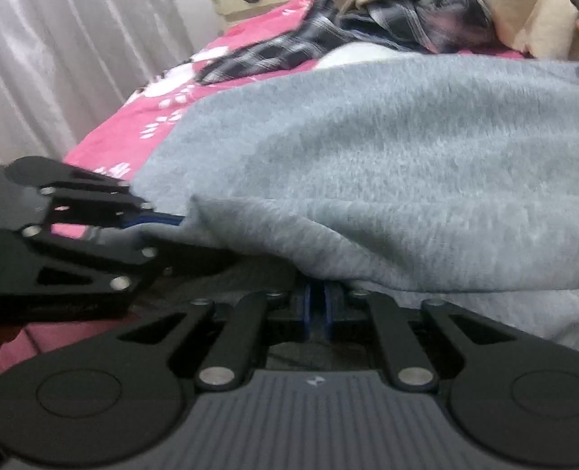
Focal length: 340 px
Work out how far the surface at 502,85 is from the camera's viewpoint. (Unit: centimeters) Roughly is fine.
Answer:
Roughly 16 centimeters.
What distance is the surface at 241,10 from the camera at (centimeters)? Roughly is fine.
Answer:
I'd estimate 117 centimeters.
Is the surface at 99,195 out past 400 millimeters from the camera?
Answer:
no
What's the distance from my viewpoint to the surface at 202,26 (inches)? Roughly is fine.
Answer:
It's about 52 inches away.
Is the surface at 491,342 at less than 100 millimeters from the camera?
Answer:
yes
